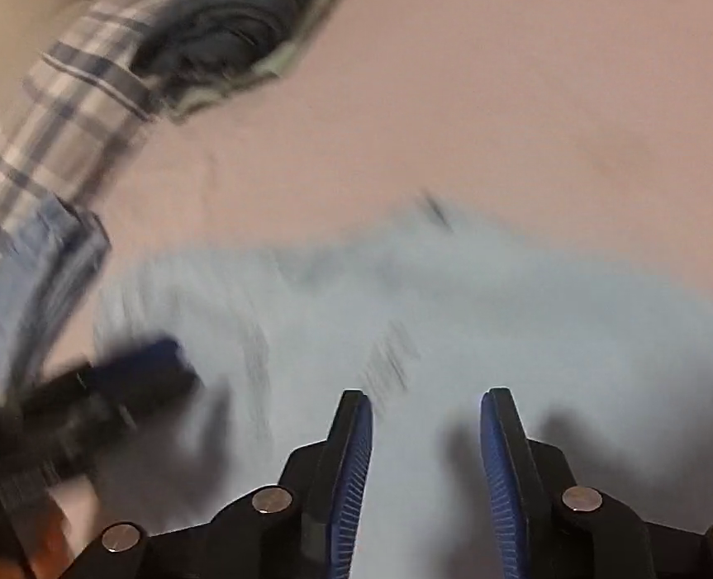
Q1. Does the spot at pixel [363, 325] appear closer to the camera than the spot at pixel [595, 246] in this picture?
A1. no

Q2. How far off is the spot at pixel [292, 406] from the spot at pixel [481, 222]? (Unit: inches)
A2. 4.4in

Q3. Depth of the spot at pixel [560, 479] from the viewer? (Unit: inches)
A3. 3.2in

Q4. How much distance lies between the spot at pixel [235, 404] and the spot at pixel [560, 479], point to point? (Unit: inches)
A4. 7.2in

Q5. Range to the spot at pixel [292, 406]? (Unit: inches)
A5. 8.4in

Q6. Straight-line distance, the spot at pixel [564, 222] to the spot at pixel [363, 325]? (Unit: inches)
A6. 3.6in

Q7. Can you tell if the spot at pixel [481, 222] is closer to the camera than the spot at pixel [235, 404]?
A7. yes

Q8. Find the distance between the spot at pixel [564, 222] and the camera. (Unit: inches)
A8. 7.1in

